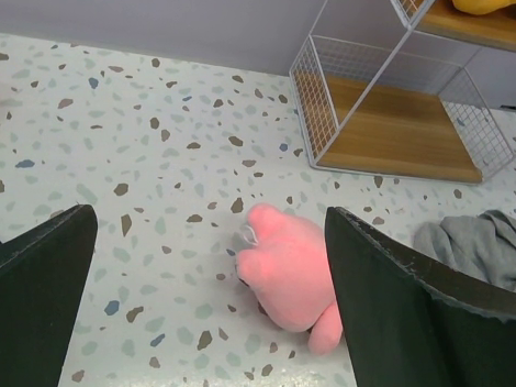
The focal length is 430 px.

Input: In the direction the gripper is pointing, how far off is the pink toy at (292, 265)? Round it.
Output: 11 cm
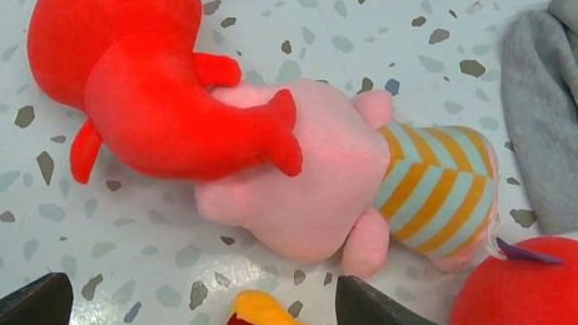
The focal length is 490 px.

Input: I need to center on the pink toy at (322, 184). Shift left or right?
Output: right
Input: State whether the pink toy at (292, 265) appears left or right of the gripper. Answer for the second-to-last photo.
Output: right
